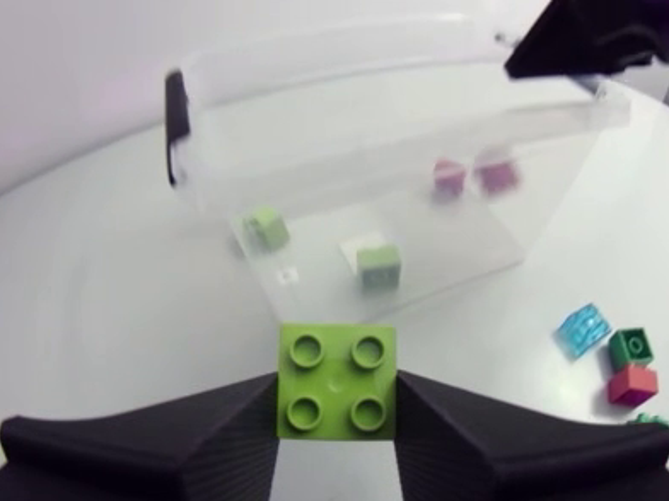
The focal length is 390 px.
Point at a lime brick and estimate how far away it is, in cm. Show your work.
Pixel: (337, 375)
Endpoints: (336, 324), (336, 440)
Size in the image = 440 − 324 = 116 px
Physical size ≈ 3.2 cm
Depth = focal length × physical size ÷ size in the image = 390 × 3.2 ÷ 116 = 10.8 cm
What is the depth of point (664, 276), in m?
0.30
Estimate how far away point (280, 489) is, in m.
0.22
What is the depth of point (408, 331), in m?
0.29
